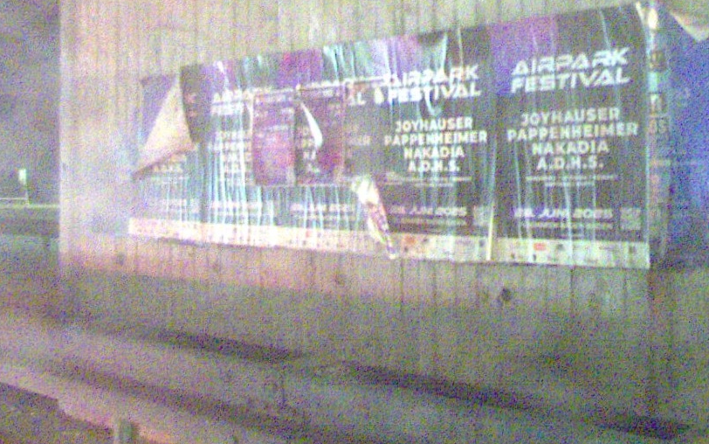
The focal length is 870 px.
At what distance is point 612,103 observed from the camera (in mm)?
2761

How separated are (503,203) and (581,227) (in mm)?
324

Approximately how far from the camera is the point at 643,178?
8.85 feet

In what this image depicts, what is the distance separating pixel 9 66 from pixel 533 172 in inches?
132

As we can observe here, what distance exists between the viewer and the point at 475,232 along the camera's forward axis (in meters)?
3.14

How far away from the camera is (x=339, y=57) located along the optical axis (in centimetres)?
362

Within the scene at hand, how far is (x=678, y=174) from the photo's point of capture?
8.75 ft

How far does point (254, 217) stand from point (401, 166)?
0.90 metres

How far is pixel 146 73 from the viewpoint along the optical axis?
14.7ft

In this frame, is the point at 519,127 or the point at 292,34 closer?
the point at 519,127

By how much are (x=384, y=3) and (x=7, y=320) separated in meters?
6.87

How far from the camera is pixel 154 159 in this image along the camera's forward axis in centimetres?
446

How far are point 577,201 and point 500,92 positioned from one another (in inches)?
18.9

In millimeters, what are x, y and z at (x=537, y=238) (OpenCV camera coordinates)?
(631, 54, 2956)

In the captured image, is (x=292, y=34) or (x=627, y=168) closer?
(x=627, y=168)

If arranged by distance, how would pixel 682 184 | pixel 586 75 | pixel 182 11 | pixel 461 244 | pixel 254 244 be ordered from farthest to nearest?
1. pixel 182 11
2. pixel 254 244
3. pixel 461 244
4. pixel 586 75
5. pixel 682 184

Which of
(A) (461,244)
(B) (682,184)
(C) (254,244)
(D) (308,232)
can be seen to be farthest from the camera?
(C) (254,244)

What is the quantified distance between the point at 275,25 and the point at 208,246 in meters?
1.09

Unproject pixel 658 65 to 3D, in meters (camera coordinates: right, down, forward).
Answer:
(0.96, -0.48, 2.66)

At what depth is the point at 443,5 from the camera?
321 cm

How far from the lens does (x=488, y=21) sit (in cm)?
308

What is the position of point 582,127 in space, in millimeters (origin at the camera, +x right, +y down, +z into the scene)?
(761, -307, 2838)

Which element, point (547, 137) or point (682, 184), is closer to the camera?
point (682, 184)
